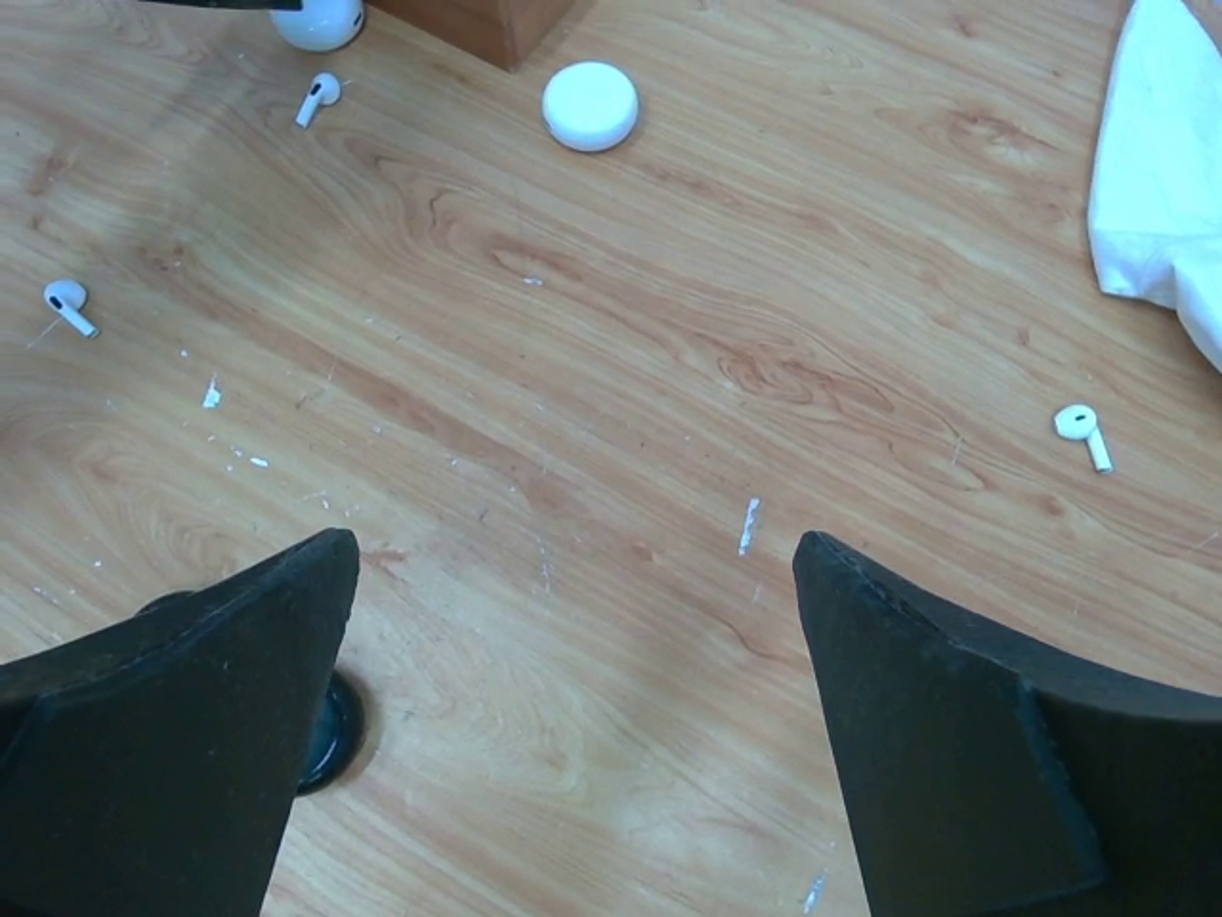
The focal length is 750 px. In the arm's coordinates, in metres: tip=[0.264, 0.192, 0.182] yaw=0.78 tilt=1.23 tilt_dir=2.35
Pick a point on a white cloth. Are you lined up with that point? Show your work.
White cloth: at (1156, 190)
Going straight down, the gripper lands at: (587, 646)
Gap right in the picture: about 0.284 m
Gap up in the picture: about 0.221 m
Picture right, in the arm's axes = (cos(yaw), sin(yaw)) = (cos(0.78), sin(0.78)) = (0.711, 0.703)
Picture up, in the arm's axes = (-sin(yaw), cos(yaw)) = (-0.703, 0.711)
Move = gap right * picture right + gap up * picture up = 0.284 * (0.711, 0.703) + 0.221 * (-0.703, 0.711) = (0.047, 0.357) m
New position = tip + move = (0.264, 0.192) + (0.047, 0.357) = (0.311, 0.549) m
Length of the move = sqrt(0.047^2 + 0.357^2) = 0.360 m
Lined up (within 0.02 m)? 0.360 >= 0.02, so no
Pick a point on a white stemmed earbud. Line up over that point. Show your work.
White stemmed earbud: at (1075, 421)
Going straight down, the gripper lands at: (587, 646)
Gap right in the picture: about 0.219 m
Gap up in the picture: about 0.097 m
Picture right, in the arm's axes = (cos(yaw), sin(yaw)) = (cos(0.78), sin(0.78)) = (0.711, 0.703)
Picture up, in the arm's axes = (-sin(yaw), cos(yaw)) = (-0.703, 0.711)
Move = gap right * picture right + gap up * picture up = 0.219 * (0.711, 0.703) + 0.097 * (-0.703, 0.711) = (0.088, 0.223) m
New position = tip + move = (0.264, 0.192) + (0.088, 0.223) = (0.352, 0.415) m
Length of the move = sqrt(0.088^2 + 0.223^2) = 0.240 m
Already lined up (within 0.02 m)? 0.240 >= 0.02, so no
